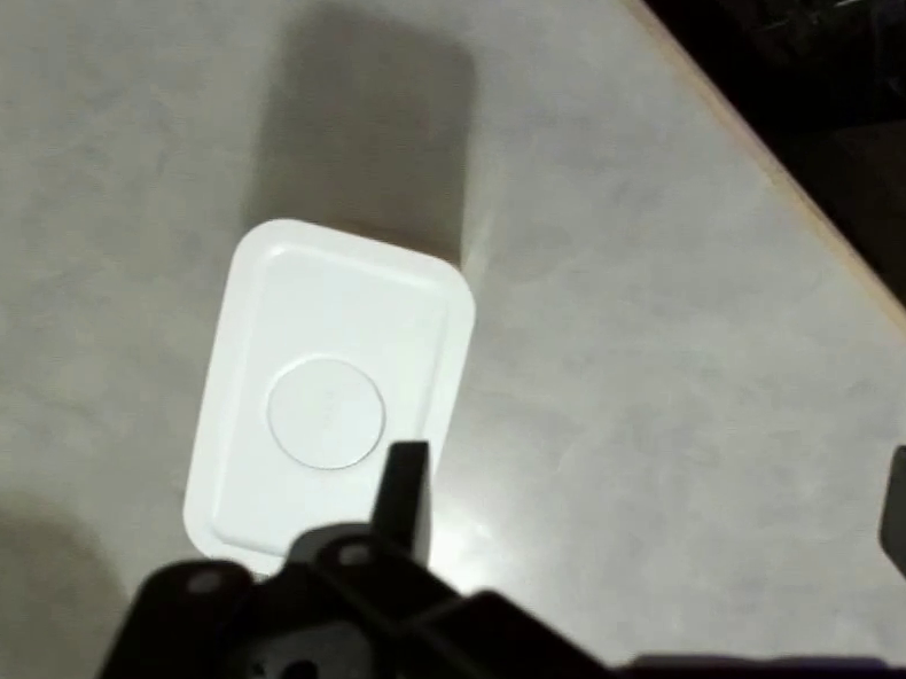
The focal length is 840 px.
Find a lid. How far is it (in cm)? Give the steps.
Pixel: (329, 390)
Edges: (205, 379), (443, 436)
Span in the image = √((443 - 205)² + (436 - 379)²) = 245 px
Real span ≈ 10.5 cm
Distance from the camera = focal length × real span / span in the image = 840 × 10.5 / 245 = 36.0 cm
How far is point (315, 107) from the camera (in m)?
0.496
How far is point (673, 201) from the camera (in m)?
0.514
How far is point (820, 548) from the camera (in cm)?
56.8
